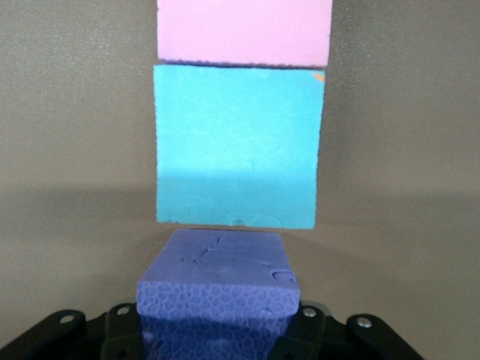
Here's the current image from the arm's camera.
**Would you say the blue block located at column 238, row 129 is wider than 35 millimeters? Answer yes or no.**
yes

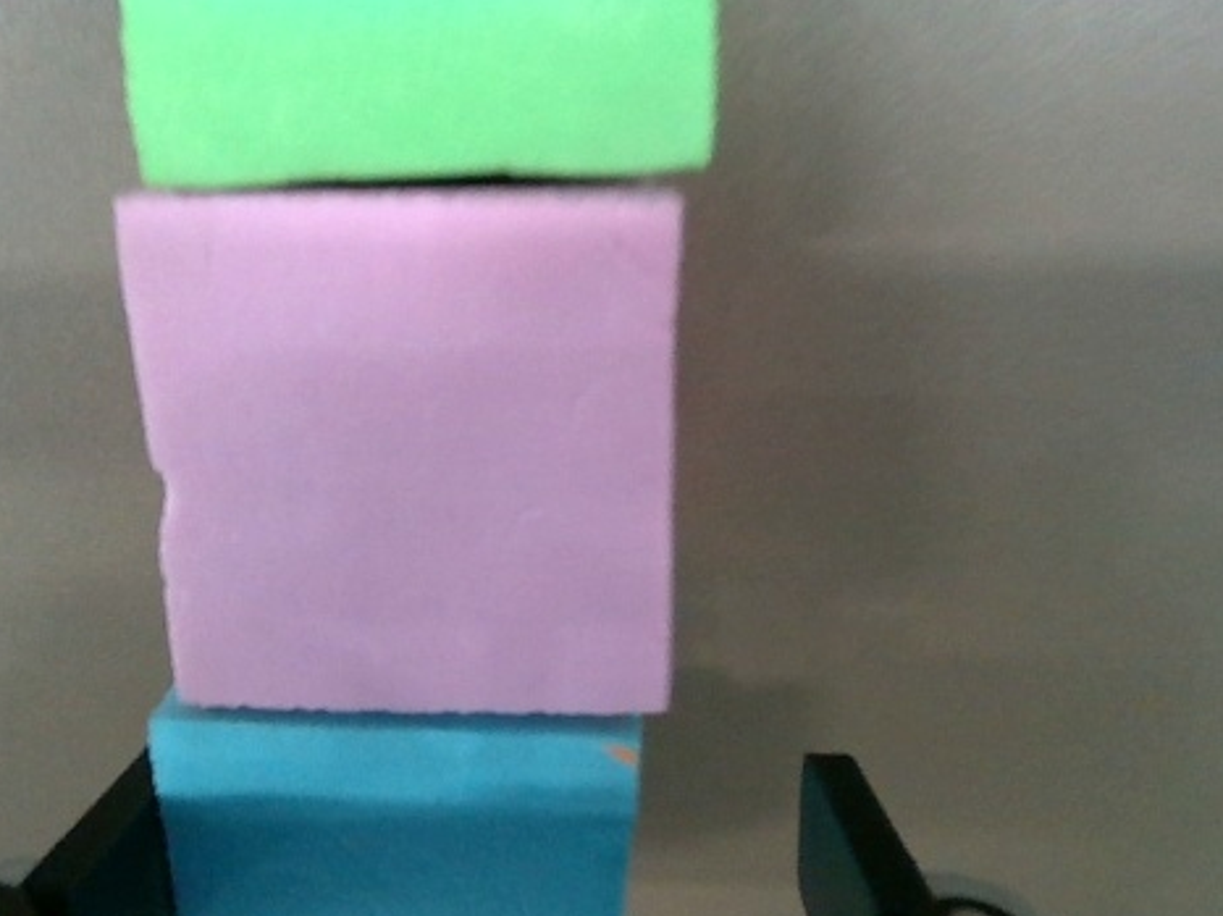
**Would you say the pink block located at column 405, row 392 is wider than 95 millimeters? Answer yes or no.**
no

